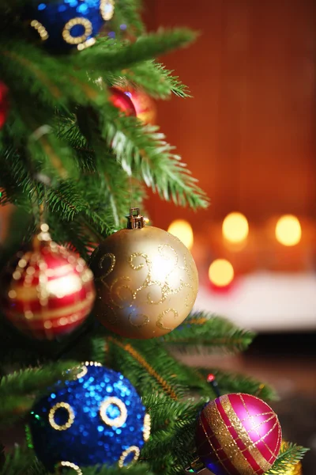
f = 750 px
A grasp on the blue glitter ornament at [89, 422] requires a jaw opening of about 7.9 cm.
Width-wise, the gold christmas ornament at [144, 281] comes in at 7.3 cm.
